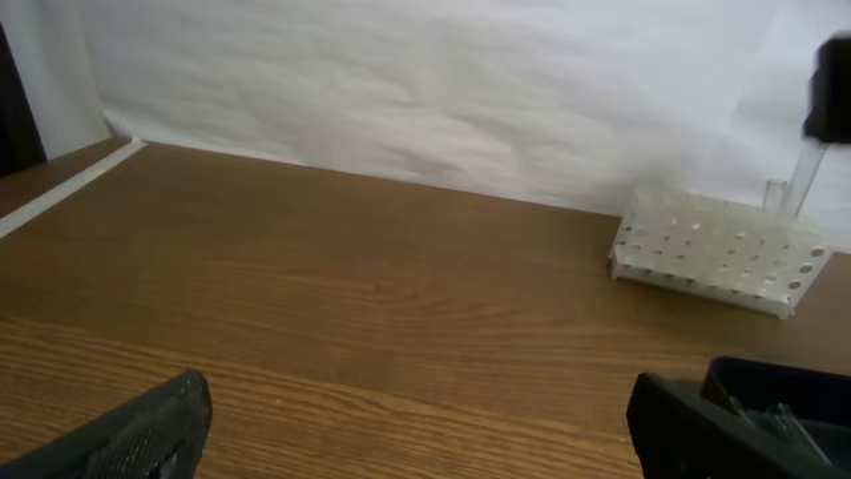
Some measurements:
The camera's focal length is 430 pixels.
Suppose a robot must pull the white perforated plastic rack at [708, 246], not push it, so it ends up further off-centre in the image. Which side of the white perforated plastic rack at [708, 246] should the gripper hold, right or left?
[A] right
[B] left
[A] right
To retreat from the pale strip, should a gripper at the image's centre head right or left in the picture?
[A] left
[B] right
[B] right
